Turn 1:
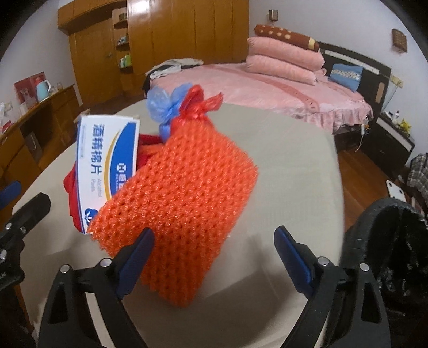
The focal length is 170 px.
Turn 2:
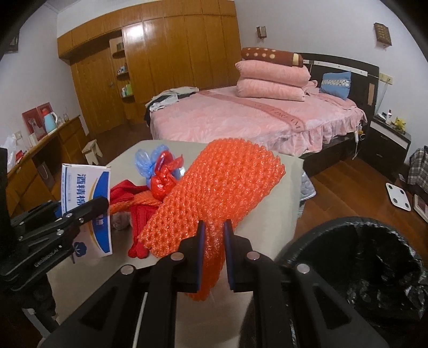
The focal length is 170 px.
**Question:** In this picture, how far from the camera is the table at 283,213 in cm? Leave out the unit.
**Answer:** 26.7

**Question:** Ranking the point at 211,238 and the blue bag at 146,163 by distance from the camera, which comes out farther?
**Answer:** blue bag at 146,163

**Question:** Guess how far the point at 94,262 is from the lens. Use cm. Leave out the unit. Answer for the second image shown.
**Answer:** 21.2

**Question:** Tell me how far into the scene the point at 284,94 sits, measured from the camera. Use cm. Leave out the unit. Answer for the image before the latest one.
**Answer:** 69.1

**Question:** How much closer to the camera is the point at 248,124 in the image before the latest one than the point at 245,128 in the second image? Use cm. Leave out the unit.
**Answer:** 40.3

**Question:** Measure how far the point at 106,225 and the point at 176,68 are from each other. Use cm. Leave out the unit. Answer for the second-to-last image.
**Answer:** 166.9

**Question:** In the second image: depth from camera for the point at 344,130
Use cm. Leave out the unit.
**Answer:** 96.5

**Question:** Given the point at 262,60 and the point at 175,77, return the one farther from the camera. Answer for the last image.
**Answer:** point at 175,77

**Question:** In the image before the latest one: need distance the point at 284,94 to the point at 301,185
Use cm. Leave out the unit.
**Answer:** 71.6

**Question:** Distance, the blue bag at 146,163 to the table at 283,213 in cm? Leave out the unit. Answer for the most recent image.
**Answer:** 27.3

